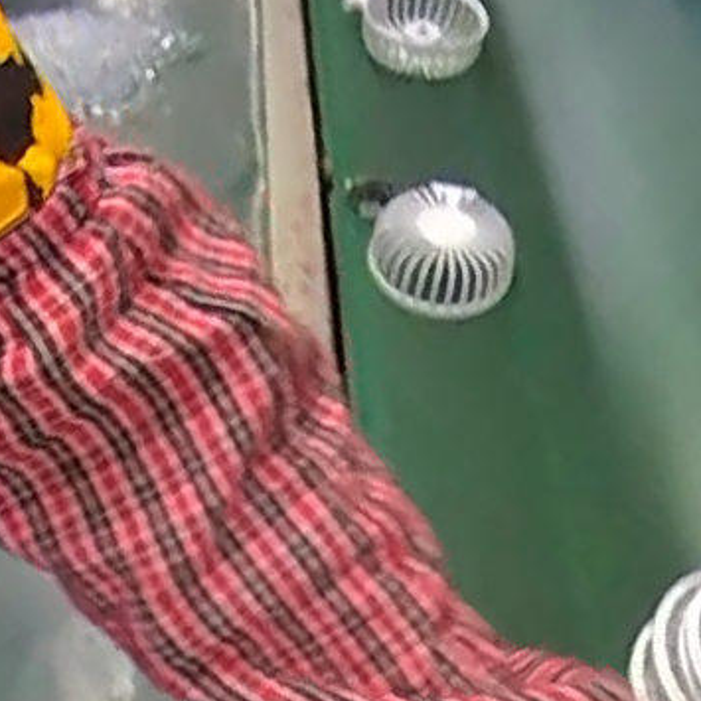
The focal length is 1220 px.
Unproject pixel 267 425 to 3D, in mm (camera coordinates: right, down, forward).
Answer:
(-26, 24, 379)

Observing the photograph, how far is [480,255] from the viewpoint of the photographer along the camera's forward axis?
0.74 metres

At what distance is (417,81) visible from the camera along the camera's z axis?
90.4 centimetres

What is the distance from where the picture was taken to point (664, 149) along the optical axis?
1.09 meters

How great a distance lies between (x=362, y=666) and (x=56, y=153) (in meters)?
0.19

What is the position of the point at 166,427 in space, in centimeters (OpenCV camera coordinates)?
(-5.6, 2.3, 36.6)

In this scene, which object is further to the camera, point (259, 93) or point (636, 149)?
point (636, 149)

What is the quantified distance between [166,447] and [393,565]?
85 mm

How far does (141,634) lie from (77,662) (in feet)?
0.65

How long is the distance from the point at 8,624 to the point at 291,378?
0.26 metres

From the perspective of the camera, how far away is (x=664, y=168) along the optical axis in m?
1.08

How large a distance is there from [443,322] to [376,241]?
0.252 ft

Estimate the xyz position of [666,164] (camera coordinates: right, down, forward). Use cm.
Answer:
(27.3, -16.1, 108.4)

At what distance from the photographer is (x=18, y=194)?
319 millimetres

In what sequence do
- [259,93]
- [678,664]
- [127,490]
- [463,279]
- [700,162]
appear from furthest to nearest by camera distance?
1. [700,162]
2. [259,93]
3. [463,279]
4. [678,664]
5. [127,490]

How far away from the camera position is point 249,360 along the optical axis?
0.37m

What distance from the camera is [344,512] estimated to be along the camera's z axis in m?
0.39

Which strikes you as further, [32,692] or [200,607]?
[32,692]

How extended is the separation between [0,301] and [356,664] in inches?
6.37

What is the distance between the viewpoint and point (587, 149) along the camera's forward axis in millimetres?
1103

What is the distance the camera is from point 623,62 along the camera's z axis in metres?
1.10

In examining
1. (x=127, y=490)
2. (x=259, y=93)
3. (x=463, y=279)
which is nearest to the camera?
(x=127, y=490)
